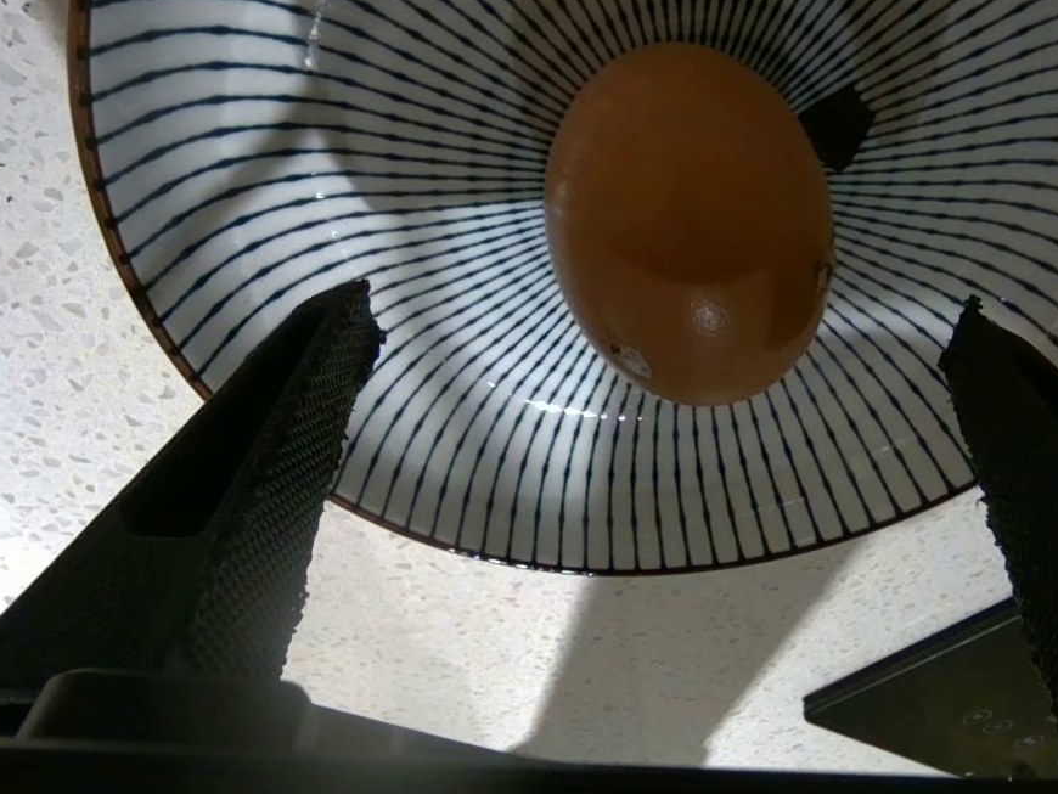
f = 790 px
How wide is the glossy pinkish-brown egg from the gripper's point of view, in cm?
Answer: 4.1
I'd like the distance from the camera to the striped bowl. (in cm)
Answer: 12.6
